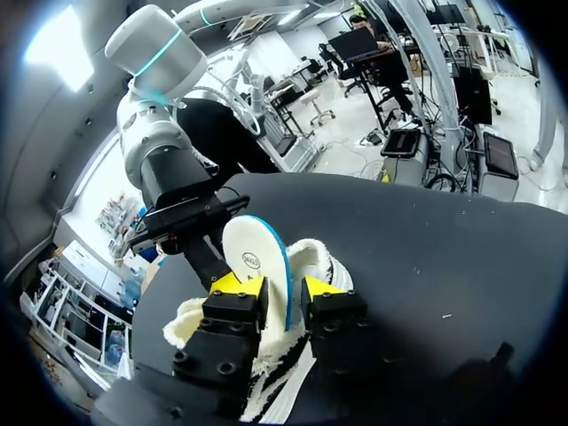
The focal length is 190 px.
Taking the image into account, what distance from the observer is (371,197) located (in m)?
0.214

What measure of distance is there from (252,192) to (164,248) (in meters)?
0.263

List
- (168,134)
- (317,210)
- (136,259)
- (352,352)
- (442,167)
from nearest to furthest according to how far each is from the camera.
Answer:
(352,352)
(168,134)
(317,210)
(442,167)
(136,259)

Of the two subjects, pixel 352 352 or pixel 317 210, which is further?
pixel 317 210

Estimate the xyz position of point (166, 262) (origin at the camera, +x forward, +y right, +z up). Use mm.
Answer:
(500, -385, -172)

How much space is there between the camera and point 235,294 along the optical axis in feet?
0.275

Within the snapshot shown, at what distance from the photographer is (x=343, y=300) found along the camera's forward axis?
0.079m

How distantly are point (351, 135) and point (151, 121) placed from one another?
82.06 inches

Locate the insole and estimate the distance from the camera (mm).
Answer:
[253,256], 117 mm

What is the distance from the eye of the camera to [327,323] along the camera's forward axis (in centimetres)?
6.9

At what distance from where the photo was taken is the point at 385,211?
18.9cm

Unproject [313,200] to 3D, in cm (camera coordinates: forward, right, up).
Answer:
(27.5, 4.1, 1.3)

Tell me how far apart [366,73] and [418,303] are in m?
1.973

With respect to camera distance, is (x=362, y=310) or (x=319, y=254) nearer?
(x=362, y=310)

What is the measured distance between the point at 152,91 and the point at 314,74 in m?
5.550

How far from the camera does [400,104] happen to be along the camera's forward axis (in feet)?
4.552

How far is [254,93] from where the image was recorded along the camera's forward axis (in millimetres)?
1508

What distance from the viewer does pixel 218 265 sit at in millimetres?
133
